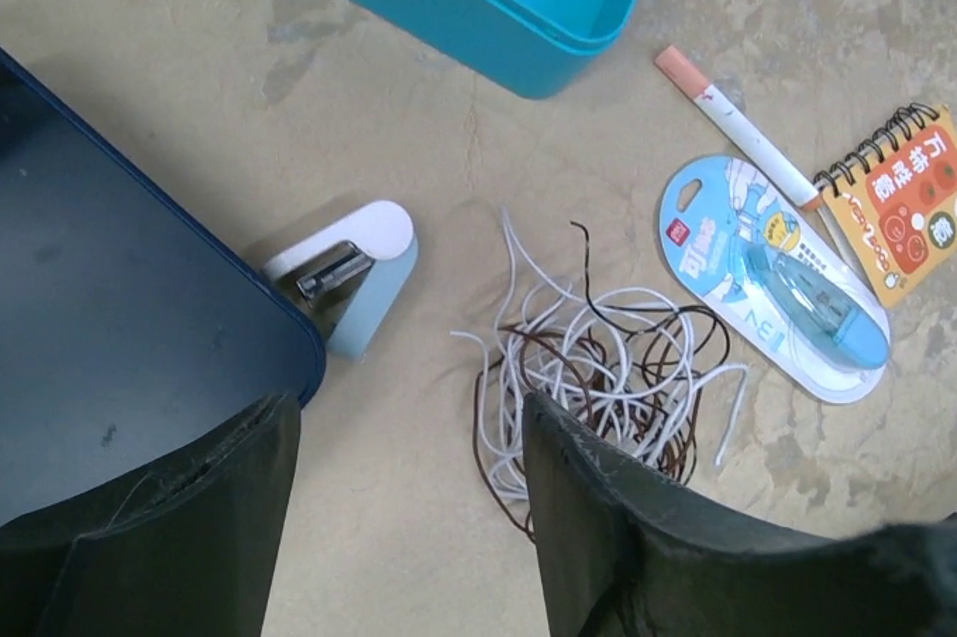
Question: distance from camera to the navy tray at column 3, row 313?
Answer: 9.7 inches

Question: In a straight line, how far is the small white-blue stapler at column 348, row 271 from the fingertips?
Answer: 4.8 inches

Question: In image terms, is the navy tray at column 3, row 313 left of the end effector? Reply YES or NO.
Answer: YES

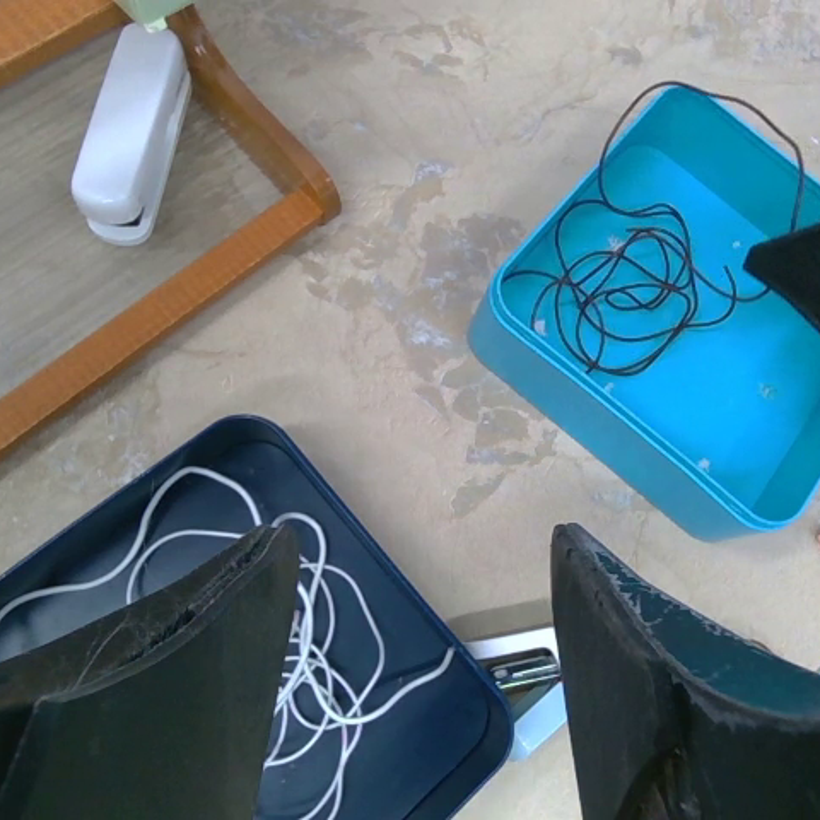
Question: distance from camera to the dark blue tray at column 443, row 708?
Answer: 13.4 inches

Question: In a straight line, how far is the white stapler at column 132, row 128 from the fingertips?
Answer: 11.1 inches

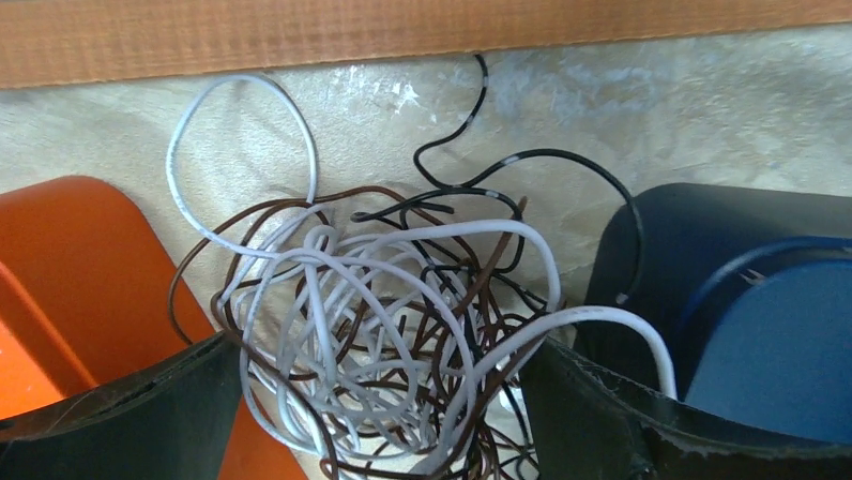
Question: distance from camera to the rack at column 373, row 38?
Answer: 4.3 inches

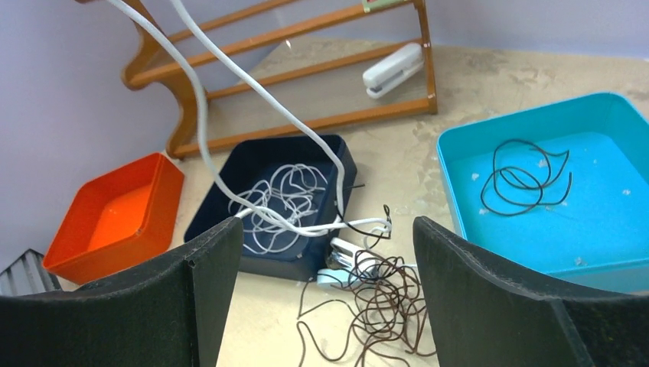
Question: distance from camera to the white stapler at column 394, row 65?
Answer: 19.5 inches

